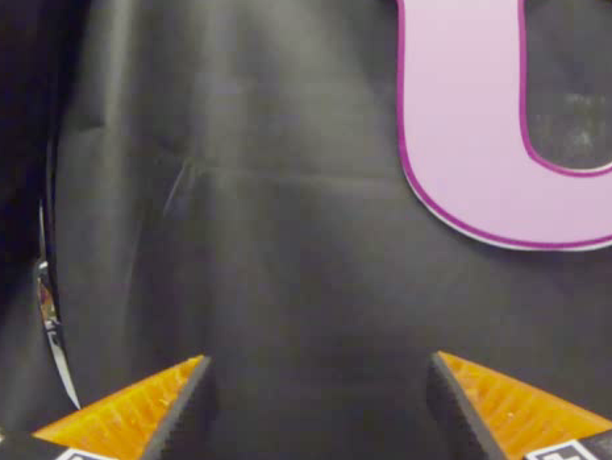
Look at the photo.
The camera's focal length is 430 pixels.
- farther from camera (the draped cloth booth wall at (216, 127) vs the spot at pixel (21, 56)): The draped cloth booth wall at (216, 127)
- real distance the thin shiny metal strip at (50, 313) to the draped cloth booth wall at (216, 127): 24 cm
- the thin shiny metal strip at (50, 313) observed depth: 34 cm
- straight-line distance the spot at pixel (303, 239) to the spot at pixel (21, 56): 27 cm
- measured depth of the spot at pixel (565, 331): 31 cm
